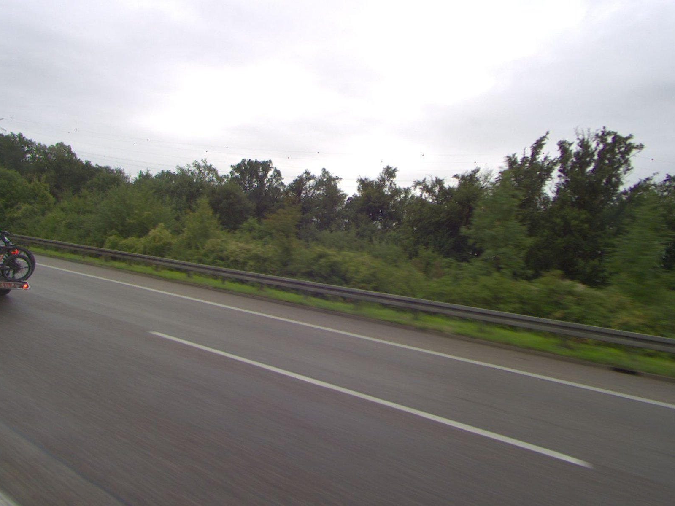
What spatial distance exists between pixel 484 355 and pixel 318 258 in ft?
35.4

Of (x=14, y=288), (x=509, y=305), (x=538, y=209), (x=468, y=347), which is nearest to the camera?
(x=14, y=288)

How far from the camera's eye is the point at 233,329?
8.17 m

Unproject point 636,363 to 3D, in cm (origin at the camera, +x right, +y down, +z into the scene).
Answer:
(680, 243, 984)

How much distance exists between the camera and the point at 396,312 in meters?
14.4

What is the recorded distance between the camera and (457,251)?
197ft

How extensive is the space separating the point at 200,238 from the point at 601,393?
66.5 feet

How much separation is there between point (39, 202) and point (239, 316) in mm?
33160

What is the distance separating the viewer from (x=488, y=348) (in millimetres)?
10126

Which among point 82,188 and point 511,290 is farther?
point 82,188

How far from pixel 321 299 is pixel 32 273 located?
10.1 metres

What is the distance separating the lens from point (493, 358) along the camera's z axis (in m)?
8.82

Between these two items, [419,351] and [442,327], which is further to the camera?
[442,327]

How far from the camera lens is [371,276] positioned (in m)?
18.5

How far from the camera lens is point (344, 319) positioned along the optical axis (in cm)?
1173

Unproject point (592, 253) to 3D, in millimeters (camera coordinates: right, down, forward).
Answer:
(26655, 35, 45290)

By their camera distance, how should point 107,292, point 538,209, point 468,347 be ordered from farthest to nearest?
point 538,209
point 107,292
point 468,347

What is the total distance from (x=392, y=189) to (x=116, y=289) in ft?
209

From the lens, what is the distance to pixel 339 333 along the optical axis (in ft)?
30.8

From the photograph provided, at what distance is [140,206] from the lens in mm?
26846

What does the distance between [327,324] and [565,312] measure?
8577mm

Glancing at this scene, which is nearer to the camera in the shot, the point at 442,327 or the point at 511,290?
the point at 442,327

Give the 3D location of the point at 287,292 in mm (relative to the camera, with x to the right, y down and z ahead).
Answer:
(-2041, 1525, 16638)
